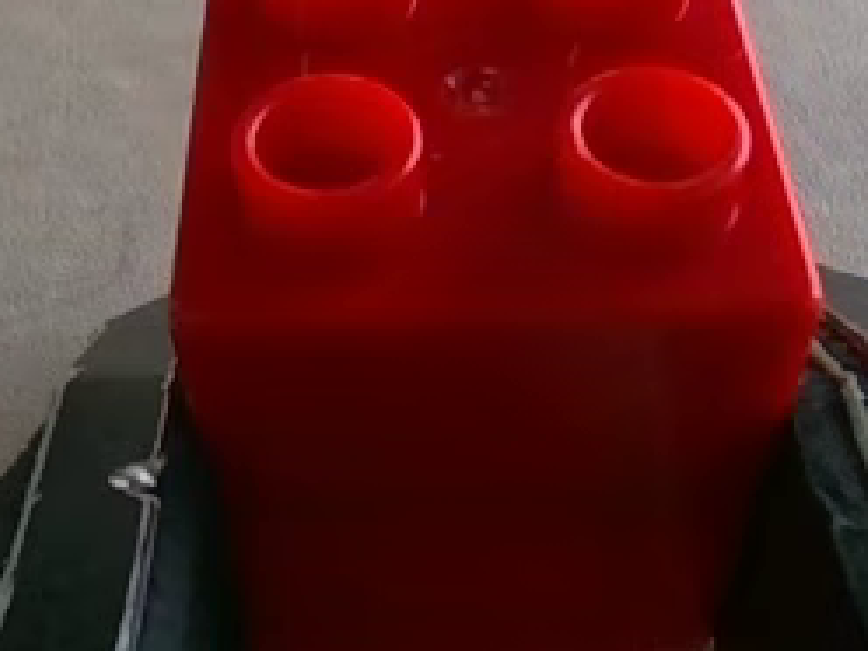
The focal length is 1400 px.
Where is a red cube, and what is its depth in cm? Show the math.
Location: (498, 292)
Endpoints: (175, 282), (812, 263)
Span in pixels = √((812 − 175)² + (282 − 263)²) = 637 px
Actual span ≈ 3.1 cm
Distance from the camera = focal length × actual span ÷ span in pixels = 1400 × 3.1 ÷ 637 = 6.8 cm
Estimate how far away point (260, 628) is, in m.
0.082
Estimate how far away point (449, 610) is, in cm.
8.1
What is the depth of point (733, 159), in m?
0.067
